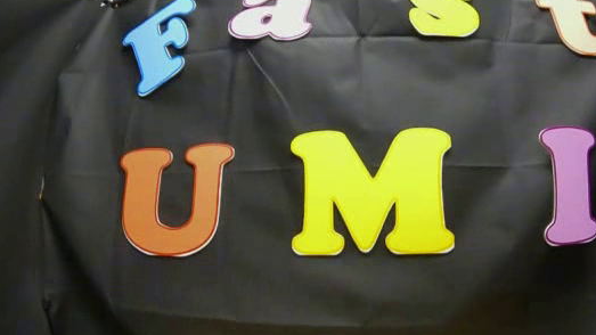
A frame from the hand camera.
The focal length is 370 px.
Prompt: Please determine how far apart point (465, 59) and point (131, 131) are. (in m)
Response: 0.859 metres

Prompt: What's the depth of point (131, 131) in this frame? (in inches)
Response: 35.4 inches

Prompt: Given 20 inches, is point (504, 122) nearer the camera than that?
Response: no

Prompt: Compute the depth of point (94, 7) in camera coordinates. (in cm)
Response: 108.4 centimetres

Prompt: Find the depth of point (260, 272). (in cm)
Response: 70.5 centimetres

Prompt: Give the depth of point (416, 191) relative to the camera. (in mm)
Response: 718 millimetres

